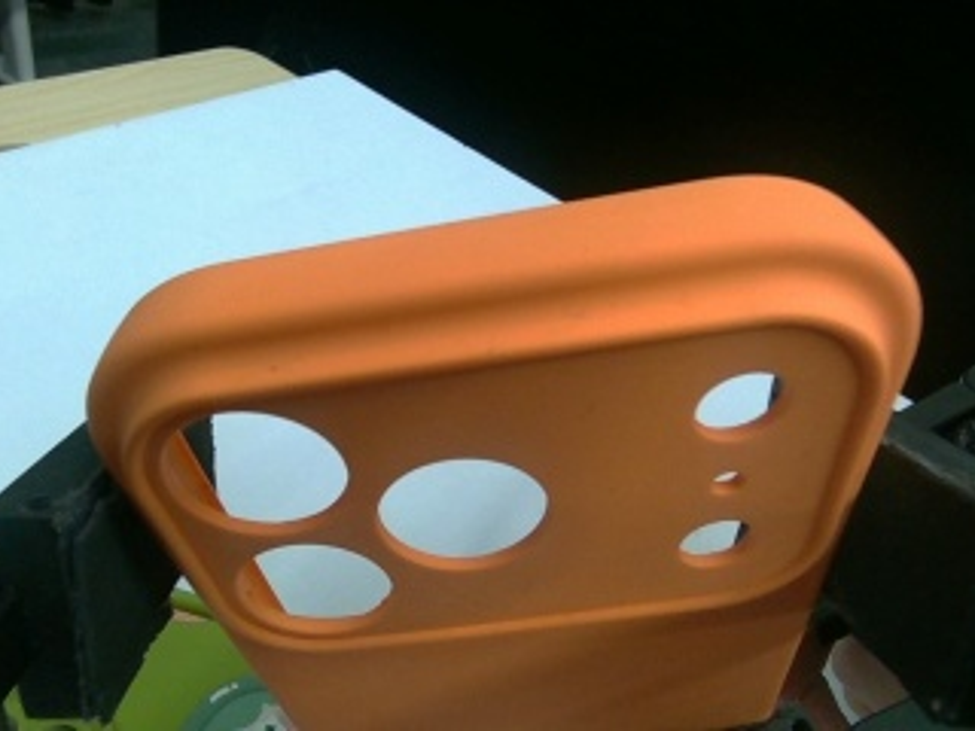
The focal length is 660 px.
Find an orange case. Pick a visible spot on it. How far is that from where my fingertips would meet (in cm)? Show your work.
Where the fingertips would meet: pixel (483, 409), depth ≈ 11.4 cm
Orange case: pixel (522, 339), depth ≈ 5.6 cm
Ahead = object depth - fingertip depth = 5.6 - 11.4 = -5.8 cm
Right of the fingertips ≈ -0.2 cm
Down from the fingertips ≈ -1.0 cm
Straight-line distance = sqrt(ahead^2 + right^2 + down^2) = sqrt((-5.8)^2 + (-0.2)^2 + (-1.0)^2) = 5.9 cm
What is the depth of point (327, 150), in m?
0.416
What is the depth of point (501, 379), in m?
0.058
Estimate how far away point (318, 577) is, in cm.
22.3
